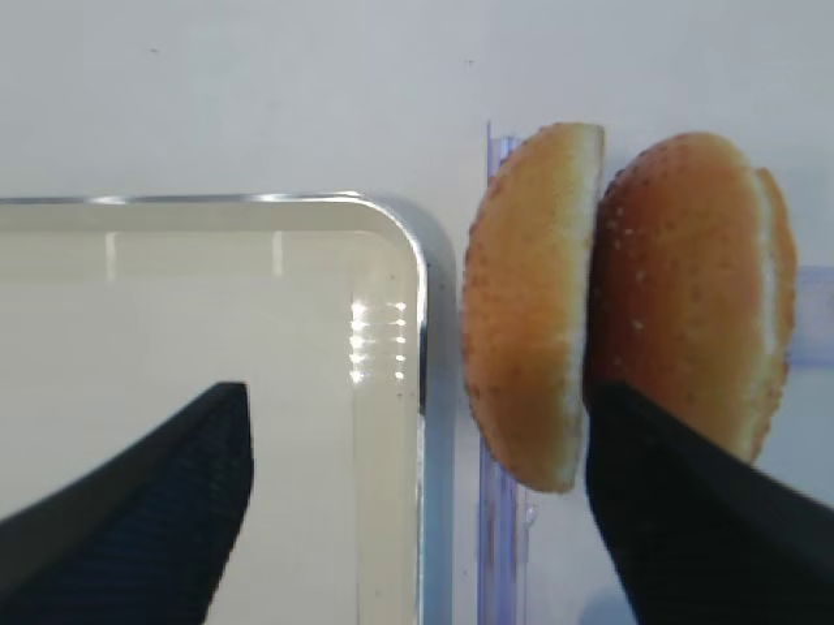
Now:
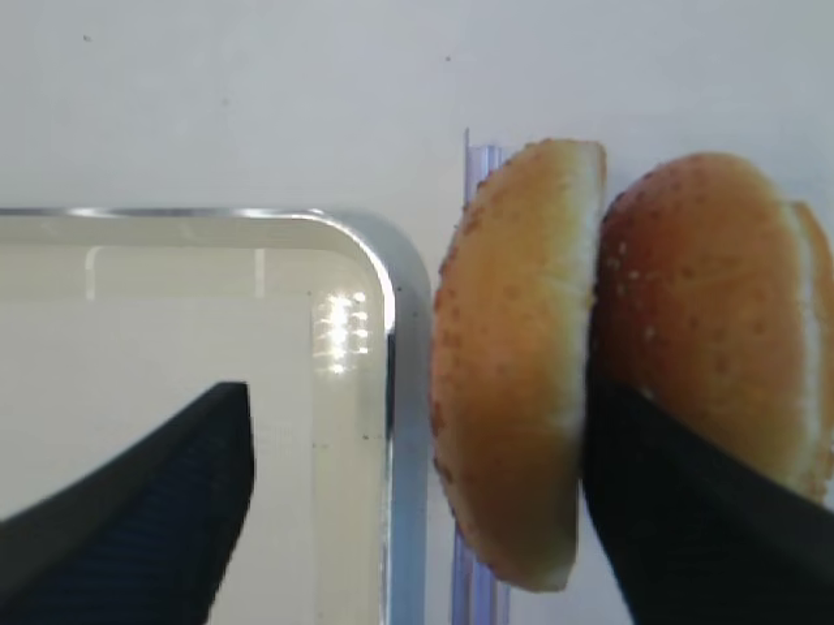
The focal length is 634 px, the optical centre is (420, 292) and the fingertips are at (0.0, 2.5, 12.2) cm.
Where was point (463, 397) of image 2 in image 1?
[489, 325]
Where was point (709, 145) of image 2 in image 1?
[695, 127]
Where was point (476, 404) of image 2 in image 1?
[499, 328]
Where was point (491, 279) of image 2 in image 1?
[512, 230]
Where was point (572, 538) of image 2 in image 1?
[577, 439]
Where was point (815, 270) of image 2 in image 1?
[772, 219]
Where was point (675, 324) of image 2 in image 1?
[660, 266]
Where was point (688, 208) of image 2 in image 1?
[672, 176]
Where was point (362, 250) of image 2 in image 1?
[396, 227]
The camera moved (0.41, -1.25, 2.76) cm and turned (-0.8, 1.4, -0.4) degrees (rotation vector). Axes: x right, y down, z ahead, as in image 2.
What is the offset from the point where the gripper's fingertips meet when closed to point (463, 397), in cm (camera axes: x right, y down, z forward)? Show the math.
In image 1: (489, 325)
Lens distortion: small
With the camera's turn undone = (489, 325) rotated by (0.8, -1.4, 0.4) degrees = (473, 316)
Parallax in y = 316 - 397 = -81 px
Pixels from centre = 316 - 292 = 24 px
Depth = (focal length · move down - pixels from centre · move ahead) / parallax = (634 · (-1.25) - 24 · 2.76) / (-81) = (-792.5 - 66.24) / (-81) = -858.74 / (-81) = 10.6 cm
Right of the camera = (x - centre x) · depth / focal length = (463 - 420) · 10.6 / 634 = 0.7 cm
Down from the camera = (y - centre y) · depth / focal length = (397 - 292) · 10.6 / 634 = 1.8 cm
Offset = (right, down, depth) - fingertips = (0.7, 1.8, 10.6) - (0.0, 2.5, 12.2) = (0.7, -0.7, -1.6) cm
If I closed now, would that point be between the fingertips? maybe
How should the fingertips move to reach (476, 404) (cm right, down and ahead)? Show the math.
In image 1: (499, 328)
Lens distortion: small
With the camera's turn undone = (499, 328) rotated by (0.8, -1.4, 0.4) degrees = (483, 320)
Parallax in y = 320 - 404 = -84 px
Pixels from centre = 320 - 292 = 28 px
Depth = (focal length · move down - pixels from centre · move ahead) / parallax = (634 · (-1.25) - 28 · 2.76) / (-84) = (-792.5 - 77.28) / (-84) = -869.78 / (-84) = 10.4 cm
Right of the camera = (x - centre x) · depth / focal length = (476 - 420) · 10.4 / 634 = 0.9 cm
Down from the camera = (y - centre y) · depth / focal length = (404 - 292) · 10.4 / 634 = 1.8 cm
Offset = (right, down, depth) - fingertips = (0.9, 1.8, 10.4) - (0.0, 2.5, 12.2) = (0.9, -0.7, -1.8) cm
If I closed now, would that point be between the fingertips? maybe
